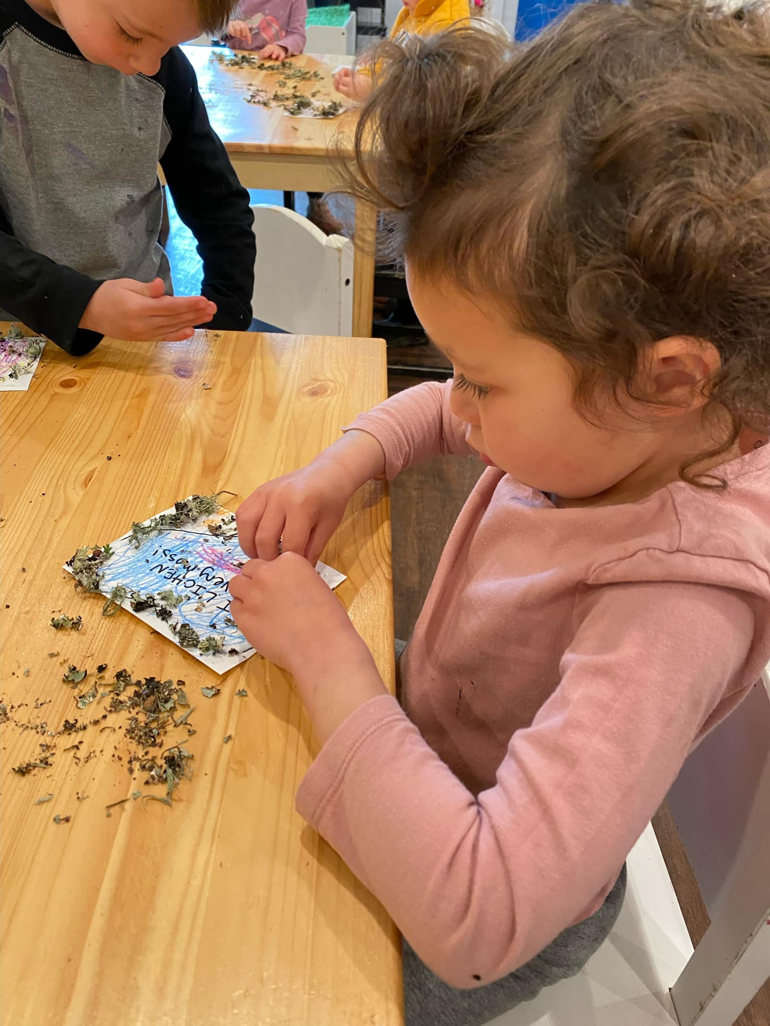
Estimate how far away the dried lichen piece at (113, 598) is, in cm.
58.1
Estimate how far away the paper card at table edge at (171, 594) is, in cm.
56.0
